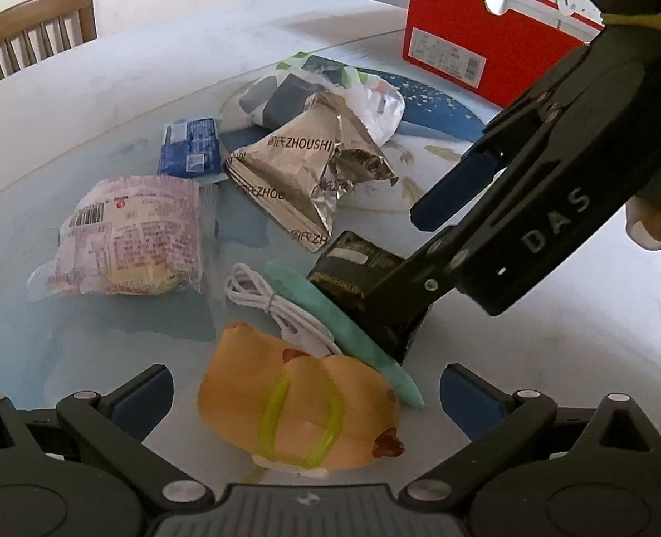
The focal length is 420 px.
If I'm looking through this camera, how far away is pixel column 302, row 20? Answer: 55.1cm
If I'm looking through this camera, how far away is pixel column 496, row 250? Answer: 11.0cm
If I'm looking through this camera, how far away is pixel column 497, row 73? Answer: 38.7cm
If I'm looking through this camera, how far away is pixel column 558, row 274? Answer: 24.9cm
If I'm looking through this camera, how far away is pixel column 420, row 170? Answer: 30.5cm
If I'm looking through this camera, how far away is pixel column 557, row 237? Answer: 10.2cm
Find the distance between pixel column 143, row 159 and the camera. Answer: 28.8cm
